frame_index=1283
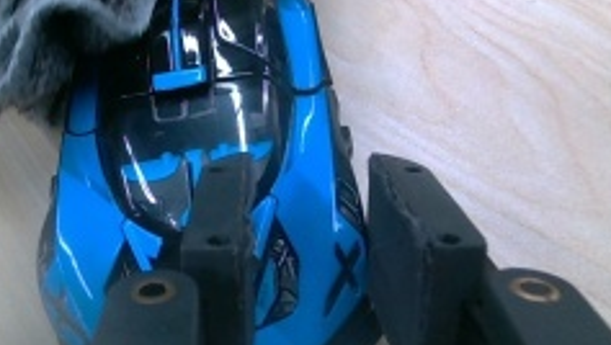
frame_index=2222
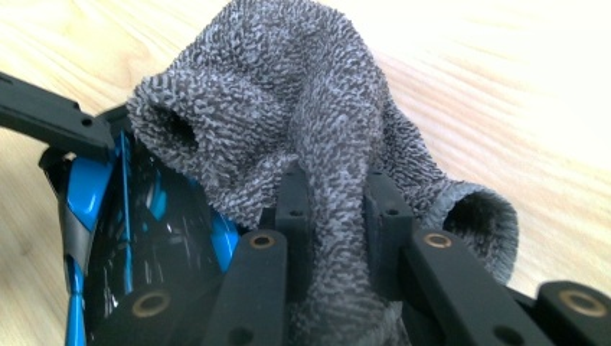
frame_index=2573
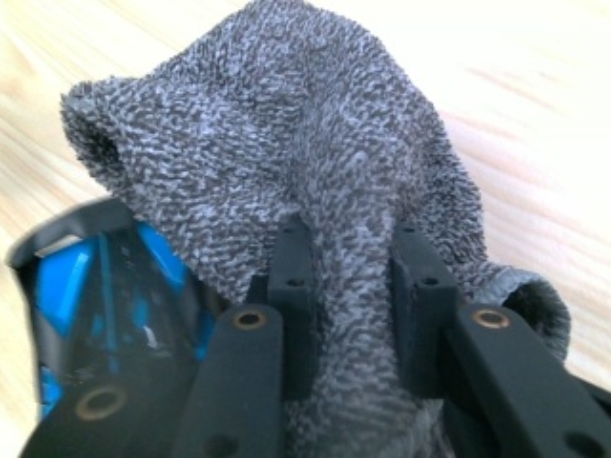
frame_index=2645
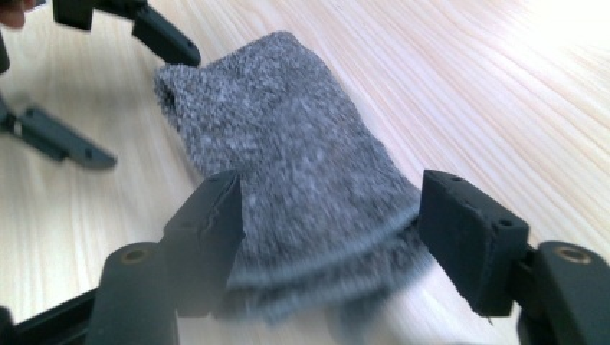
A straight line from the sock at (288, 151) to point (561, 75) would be 0.19 m long.
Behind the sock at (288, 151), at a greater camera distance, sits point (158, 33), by 0.03 m.
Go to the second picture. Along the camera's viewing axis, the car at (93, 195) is 0.12 m out.
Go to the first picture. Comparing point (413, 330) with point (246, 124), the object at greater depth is point (246, 124).
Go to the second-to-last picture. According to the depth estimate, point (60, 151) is 0.21 m from the camera.
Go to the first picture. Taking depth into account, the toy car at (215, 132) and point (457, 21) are 0.09 m apart.
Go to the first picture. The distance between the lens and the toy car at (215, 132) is 0.10 m.
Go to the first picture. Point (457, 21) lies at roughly 0.16 m from the camera.
